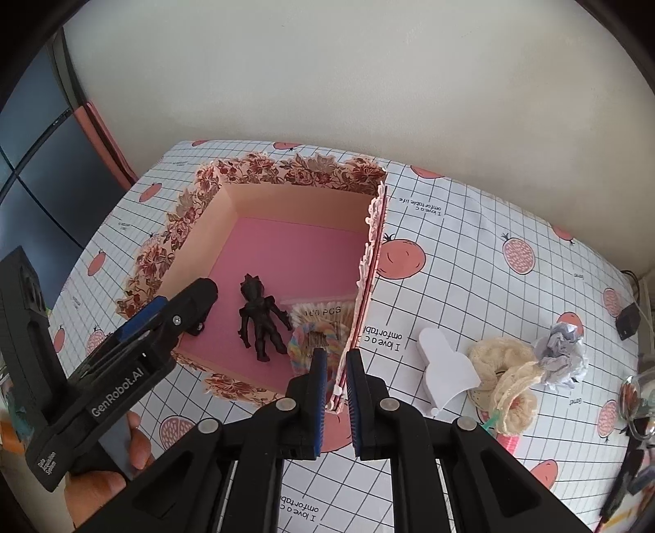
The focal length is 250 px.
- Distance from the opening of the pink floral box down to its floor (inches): 4.4
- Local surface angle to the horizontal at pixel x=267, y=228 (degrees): 1
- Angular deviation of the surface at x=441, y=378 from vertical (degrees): 83
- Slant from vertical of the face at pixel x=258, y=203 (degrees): 3
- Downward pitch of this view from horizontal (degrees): 58
